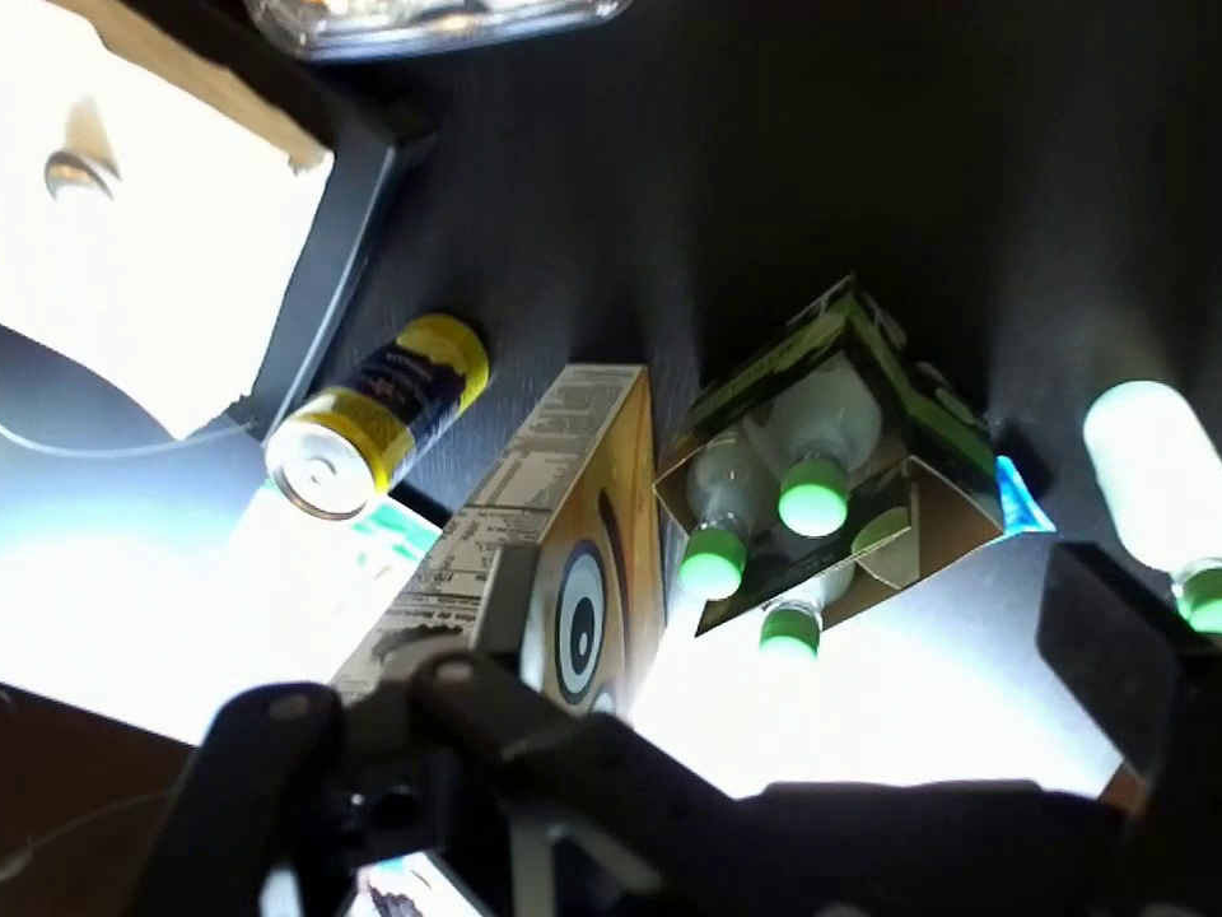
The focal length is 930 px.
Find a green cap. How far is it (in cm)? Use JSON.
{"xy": [816, 479], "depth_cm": 34.8}
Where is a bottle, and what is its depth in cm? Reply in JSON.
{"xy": [1172, 494], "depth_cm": 38.3}
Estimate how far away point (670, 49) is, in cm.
43.6
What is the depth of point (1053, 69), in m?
0.402
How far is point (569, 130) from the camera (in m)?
0.466
